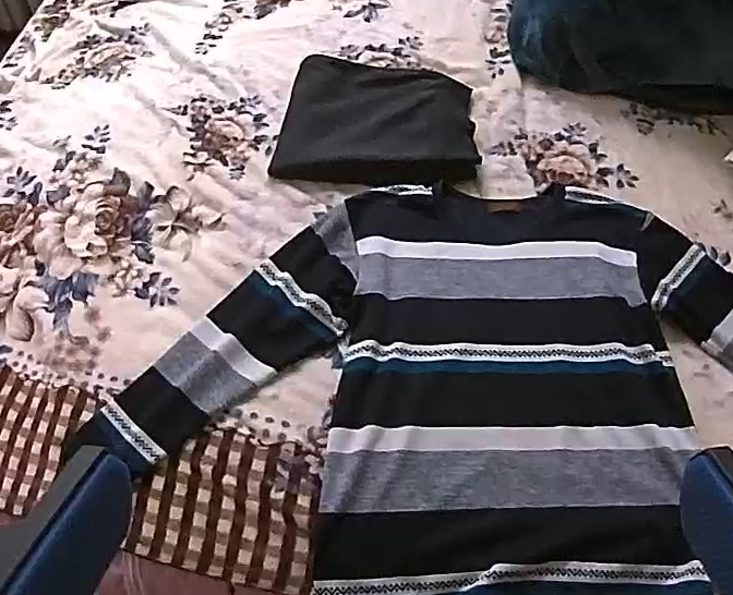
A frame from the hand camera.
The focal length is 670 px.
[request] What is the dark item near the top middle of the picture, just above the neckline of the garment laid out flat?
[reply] It is a neatly folded piece of black fabric, probably a garment.
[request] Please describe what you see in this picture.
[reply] A long-sleeved top with black, grey, white and blue stripes is spread out on a floral bedspread with a checked border, with a folded black cloth item above it, a dark teal item at the top right, and your two gripper fingers at the lower left and right edges.
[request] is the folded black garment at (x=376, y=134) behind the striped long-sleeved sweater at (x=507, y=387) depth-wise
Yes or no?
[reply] Yes
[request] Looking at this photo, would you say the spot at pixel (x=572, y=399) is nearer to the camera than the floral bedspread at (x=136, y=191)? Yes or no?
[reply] Yes
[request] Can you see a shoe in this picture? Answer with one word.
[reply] No
